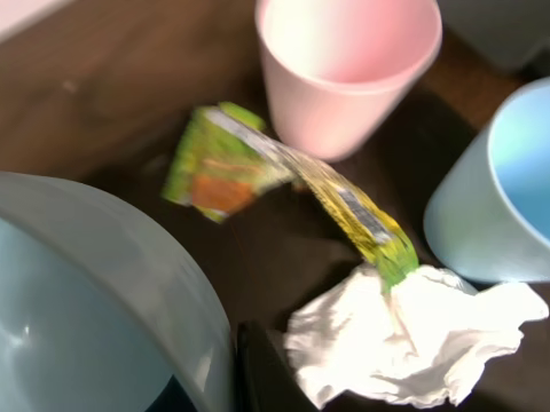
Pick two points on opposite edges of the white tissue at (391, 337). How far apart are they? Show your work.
Real size ≈ 10.8 cm
Edges: (285, 337), (521, 337)
Size in pixels = 521 − 285 = 236 px
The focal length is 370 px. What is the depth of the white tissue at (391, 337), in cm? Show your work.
Distance from the camera = focal length × real size / size in pixels = 370 × 10.8 / 236 = 16.9 cm
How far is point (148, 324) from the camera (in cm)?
6.5
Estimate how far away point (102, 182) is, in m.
0.232
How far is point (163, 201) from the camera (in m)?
0.226
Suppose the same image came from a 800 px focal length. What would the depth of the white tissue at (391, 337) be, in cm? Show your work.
Distance from the camera = focal length × real size / size in pixels = 800 × 10.8 / 236 = 36.6 cm
